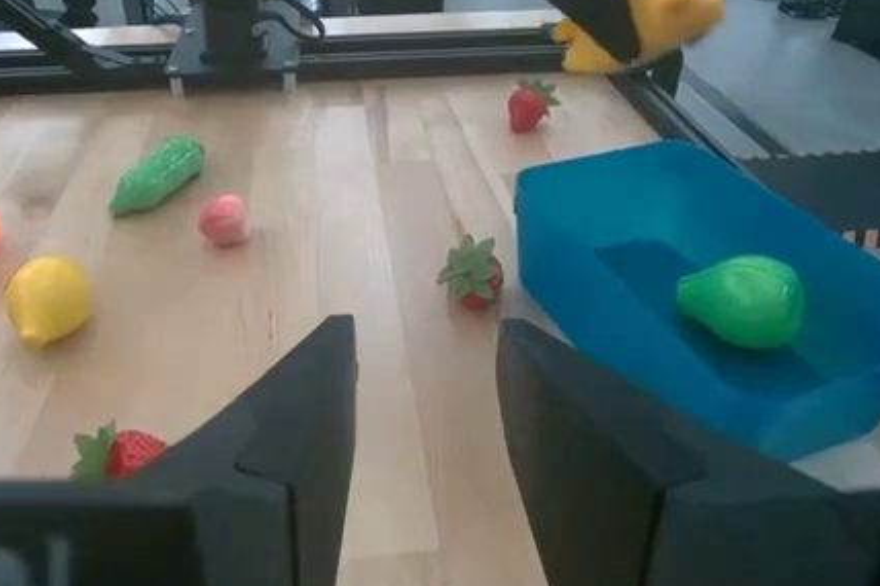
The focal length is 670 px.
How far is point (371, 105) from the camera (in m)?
0.615
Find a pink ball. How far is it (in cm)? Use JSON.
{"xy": [225, 225], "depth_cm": 43.1}
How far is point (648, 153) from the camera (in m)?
0.412
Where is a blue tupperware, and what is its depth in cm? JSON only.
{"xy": [636, 214], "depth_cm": 42.9}
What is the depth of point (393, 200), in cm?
48.6
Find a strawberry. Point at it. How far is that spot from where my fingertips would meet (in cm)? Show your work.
Where the fingertips would meet: at (427, 368), depth ~ 10.9 cm
Strawberry: at (471, 276), depth ~ 38.3 cm
Ahead = object depth - fingertip depth = 38.3 - 10.9 = 27.4 cm
Right of the fingertips ~ 5.2 cm
Down from the fingertips ~ -0.6 cm
Total distance = sqrt(ahead**2 + right**2 + down**2) = sqrt(27.4**2 + 5.2**2 + (-0.6)**2) = 27.9 cm
